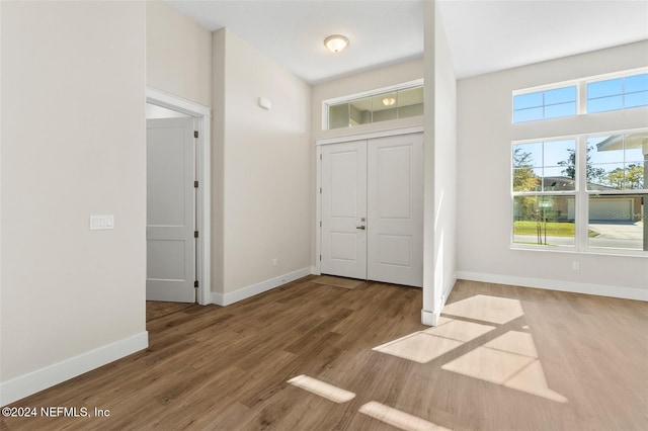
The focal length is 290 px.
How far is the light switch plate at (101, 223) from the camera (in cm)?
226.8
